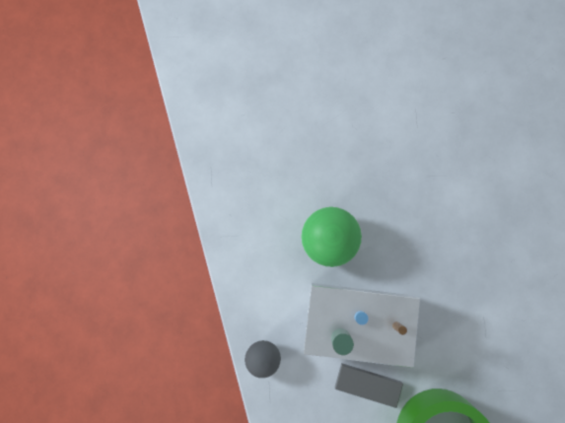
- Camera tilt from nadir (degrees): 7
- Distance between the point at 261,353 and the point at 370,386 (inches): 5
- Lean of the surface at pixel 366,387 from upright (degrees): 90
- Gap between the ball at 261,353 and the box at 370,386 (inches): 3
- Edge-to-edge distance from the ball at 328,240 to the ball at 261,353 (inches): 4
